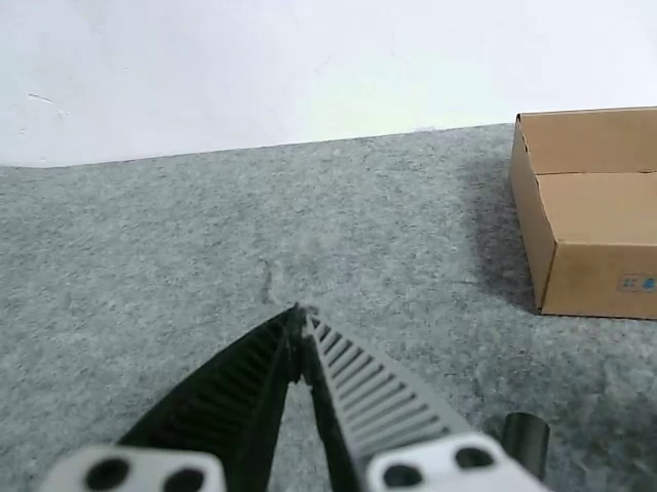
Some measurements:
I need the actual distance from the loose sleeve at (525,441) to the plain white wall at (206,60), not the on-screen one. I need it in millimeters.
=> About 386 millimeters
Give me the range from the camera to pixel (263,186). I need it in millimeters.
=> About 405 millimeters
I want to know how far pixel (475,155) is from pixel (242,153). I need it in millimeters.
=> About 222 millimeters
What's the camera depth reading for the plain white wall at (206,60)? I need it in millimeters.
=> About 417 millimeters
